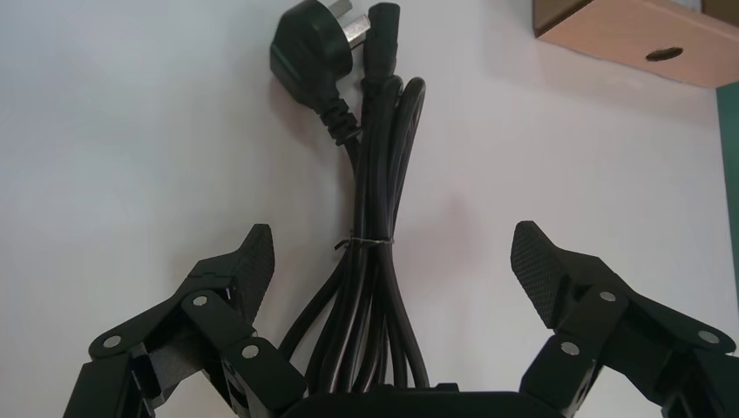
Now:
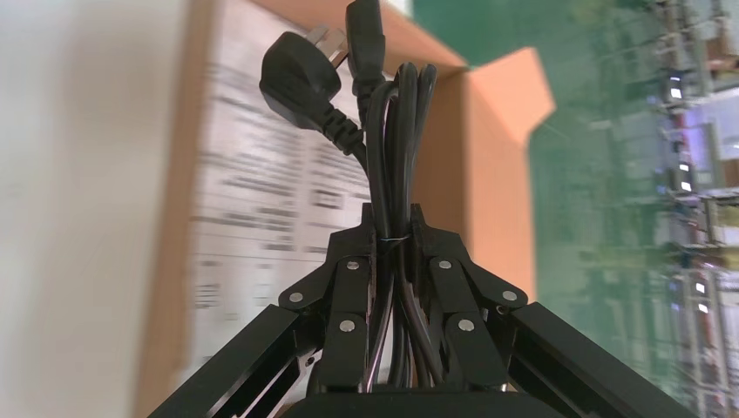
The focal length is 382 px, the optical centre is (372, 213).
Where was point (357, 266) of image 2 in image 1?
on the gripper
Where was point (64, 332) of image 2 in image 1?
out of view
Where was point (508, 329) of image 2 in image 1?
on the gripper
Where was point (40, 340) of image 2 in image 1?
out of view
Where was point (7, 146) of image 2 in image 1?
out of view
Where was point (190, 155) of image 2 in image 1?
out of view
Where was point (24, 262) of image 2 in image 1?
out of view
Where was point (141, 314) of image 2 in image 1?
out of view
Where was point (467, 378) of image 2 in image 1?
on the gripper
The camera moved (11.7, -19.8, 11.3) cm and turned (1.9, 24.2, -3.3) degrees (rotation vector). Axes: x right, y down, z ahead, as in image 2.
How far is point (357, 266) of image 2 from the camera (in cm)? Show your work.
Match in image 1: it moves with the camera, so can't triangulate
Depth ≈ 10.9 cm
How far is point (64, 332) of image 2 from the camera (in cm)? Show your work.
Match in image 1: out of view, so can't triangulate
Depth ≈ 15.6 cm
